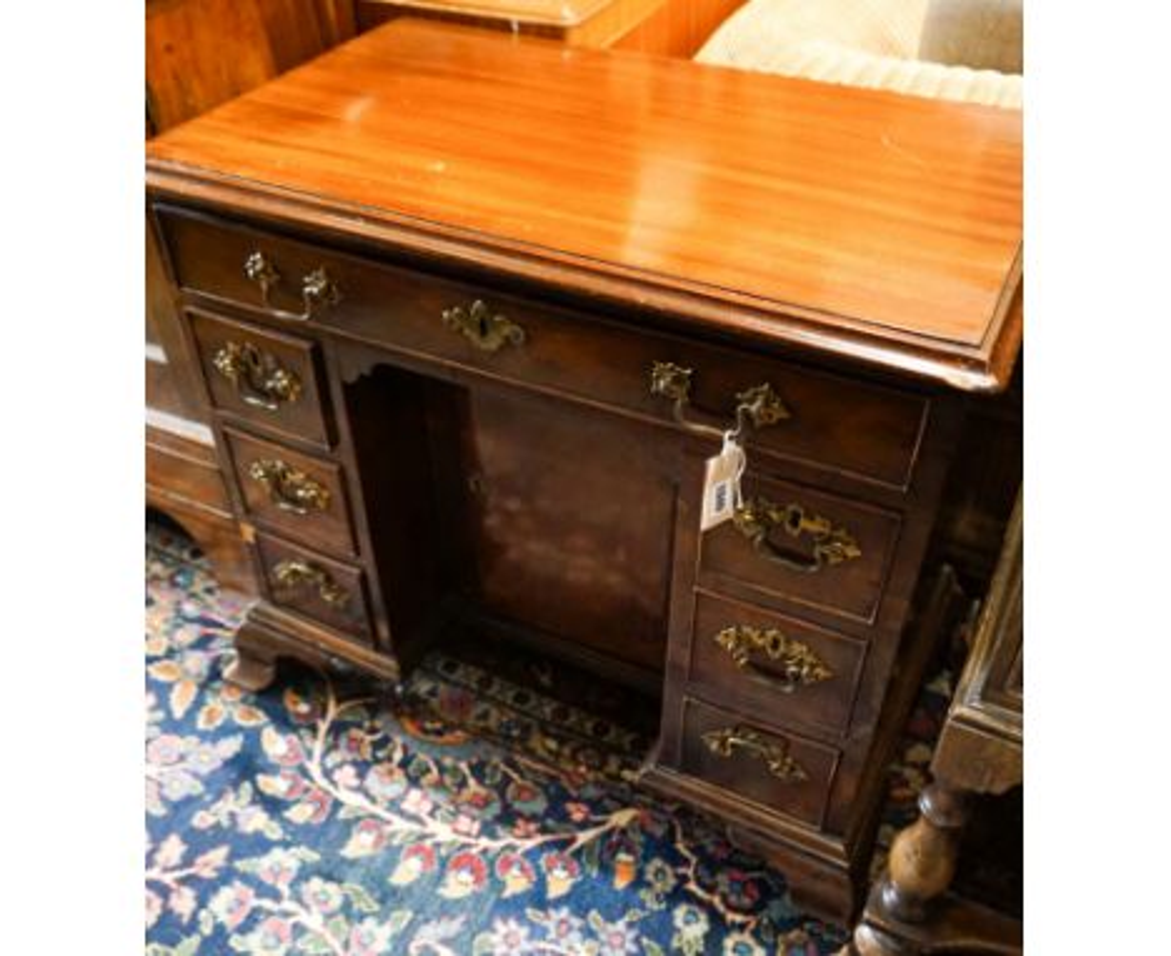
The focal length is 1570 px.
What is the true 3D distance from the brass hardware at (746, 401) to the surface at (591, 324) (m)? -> 0.17 meters
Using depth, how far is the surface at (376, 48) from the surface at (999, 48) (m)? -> 0.91 meters
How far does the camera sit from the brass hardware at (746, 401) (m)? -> 1.51 meters
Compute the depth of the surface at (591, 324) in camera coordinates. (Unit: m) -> 1.55 meters
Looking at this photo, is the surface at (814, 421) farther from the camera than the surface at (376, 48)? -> No
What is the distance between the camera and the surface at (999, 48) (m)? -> 2.25 meters
